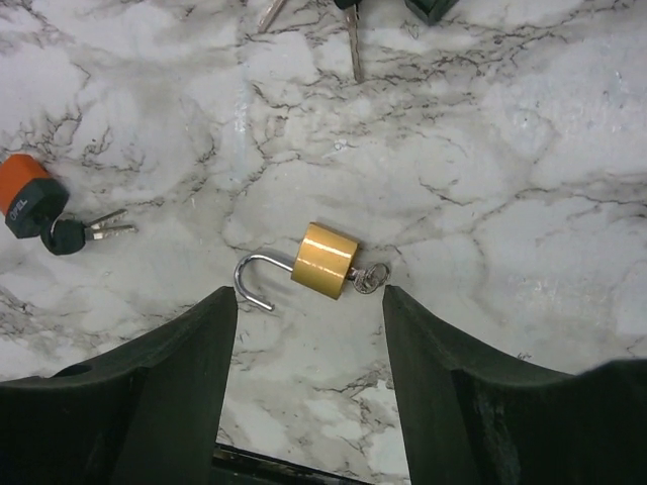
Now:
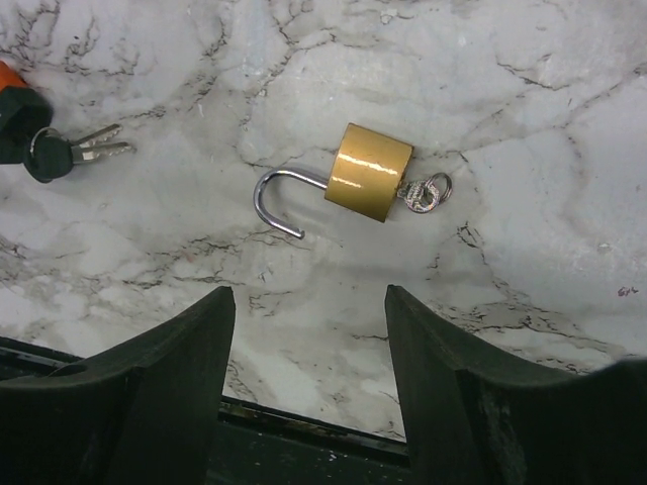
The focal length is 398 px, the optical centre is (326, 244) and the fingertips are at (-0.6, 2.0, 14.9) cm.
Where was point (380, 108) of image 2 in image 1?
[335, 211]
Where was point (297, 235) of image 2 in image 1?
[268, 308]
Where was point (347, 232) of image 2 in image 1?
[309, 305]
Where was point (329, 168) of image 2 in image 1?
[294, 254]
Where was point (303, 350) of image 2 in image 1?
[274, 399]
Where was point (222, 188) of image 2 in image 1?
[209, 264]
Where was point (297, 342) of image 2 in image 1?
[269, 392]
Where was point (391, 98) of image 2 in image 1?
[343, 204]
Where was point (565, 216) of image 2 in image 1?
[474, 298]
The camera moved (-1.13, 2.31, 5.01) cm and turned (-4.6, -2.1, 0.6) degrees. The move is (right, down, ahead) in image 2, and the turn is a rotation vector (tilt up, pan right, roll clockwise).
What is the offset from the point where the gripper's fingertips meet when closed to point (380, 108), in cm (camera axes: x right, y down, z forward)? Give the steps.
Match in image 1: (335, 211)
Lens distortion: small
Corrected for the turn = (335, 211) rotated by (4.6, 2.1, -0.6) degrees = (349, 178)
Parallax in y = 178 - 108 = 70 px
Pixels from centre = 178 - 244 = -66 px
Depth = (focal length * move down - pixels from centre * move ahead) / parallax = (398 * 2.31 - (-66) * 5.01) / 70 = (919.38 - (-330.66)) / 70 = 1250.04 / 70 = 17.9 cm
Right of the camera = (x - centre x) * depth / focal length = (380 - 326) * 17.9 / 398 = 2.4 cm
Down from the camera = (y - centre y) * depth / focal length = (108 - 244) * 17.9 / 398 = -6.1 cm
Offset = (right, down, depth) - fingertips = (2.4, -6.1, 17.9) - (-0.6, 2.0, 14.9) = (3.0, -8.1, 3.0) cm
Is that point where the fingertips would close? no
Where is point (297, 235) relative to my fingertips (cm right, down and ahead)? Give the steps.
Match in image 1: (268, 308)
Lens distortion: small
Corrected for the turn = (268, 308) rotated by (4.6, 2.1, -0.6) degrees = (284, 276)
Parallax in y = 276 - 235 = 41 px
Pixels from centre = 276 - 244 = 32 px
Depth = (focal length * move down - pixels from centre * move ahead) / parallax = (398 * 2.31 - 32 * 5.01) / 41 = (919.38 - 160.32) / 41 = 759.06 / 41 = 18.5 cm
Right of the camera = (x - centre x) * depth / focal length = (297 - 326) * 18.5 / 398 = -1.3 cm
Down from the camera = (y - centre y) * depth / focal length = (235 - 244) * 18.5 / 398 = -0.4 cm
Offset = (right, down, depth) - fingertips = (-1.3, -0.4, 18.5) - (-0.6, 2.0, 14.9) = (-0.7, -2.4, 3.6) cm
Is that point where the fingertips would close? no
